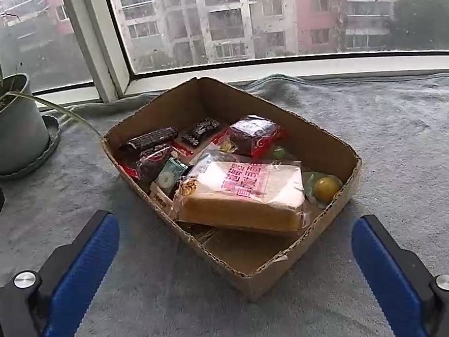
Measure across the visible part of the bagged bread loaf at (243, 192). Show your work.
Physical span ≈ 10.9 cm
Edges: (181, 183), (304, 201)
Apparent span = sqrt((304 - 181)^2 + (201 - 183)^2) = 124 px
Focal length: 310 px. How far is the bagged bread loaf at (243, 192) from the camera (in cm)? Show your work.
Distance from the camera = focal length * physical span / apparent span = 310 * 10.9 / 124 = 27.2 cm
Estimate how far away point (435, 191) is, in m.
0.303
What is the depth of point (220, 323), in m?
0.237
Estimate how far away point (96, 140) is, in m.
0.459
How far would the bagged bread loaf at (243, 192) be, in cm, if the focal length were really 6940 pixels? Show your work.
Distance from the camera = focal length * physical span / apparent span = 6940 * 10.9 / 124 = 610.0 cm
